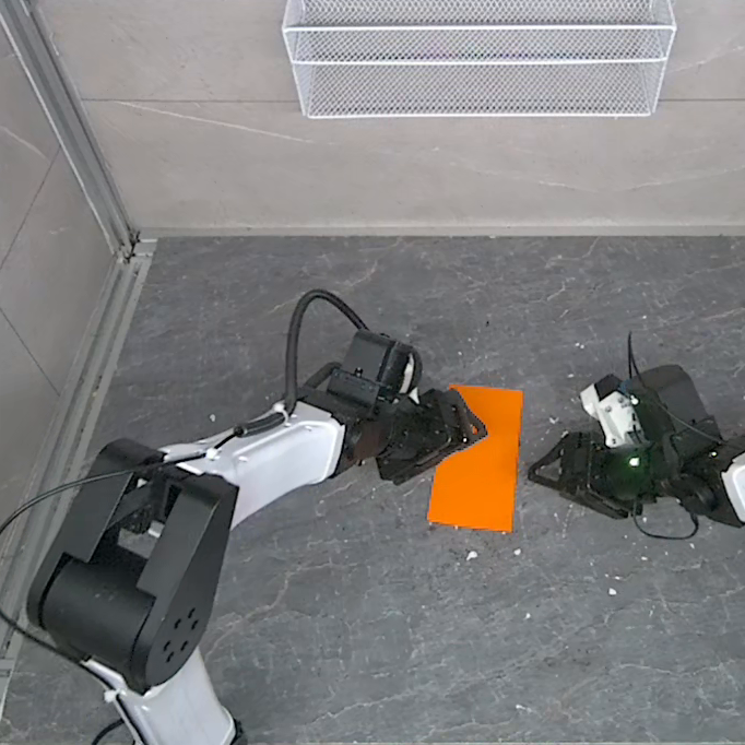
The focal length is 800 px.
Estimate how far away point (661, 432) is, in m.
0.774
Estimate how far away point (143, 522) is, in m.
0.528
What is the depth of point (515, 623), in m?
0.859
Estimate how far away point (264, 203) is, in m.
1.236
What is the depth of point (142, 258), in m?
1.244
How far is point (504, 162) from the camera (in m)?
1.169
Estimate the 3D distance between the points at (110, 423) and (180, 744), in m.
0.524
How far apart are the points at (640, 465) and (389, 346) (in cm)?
28.2
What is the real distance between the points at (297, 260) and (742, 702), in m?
0.812
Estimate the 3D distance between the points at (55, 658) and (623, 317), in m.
0.802
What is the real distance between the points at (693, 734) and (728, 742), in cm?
3.4
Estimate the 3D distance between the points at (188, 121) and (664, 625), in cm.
88.6
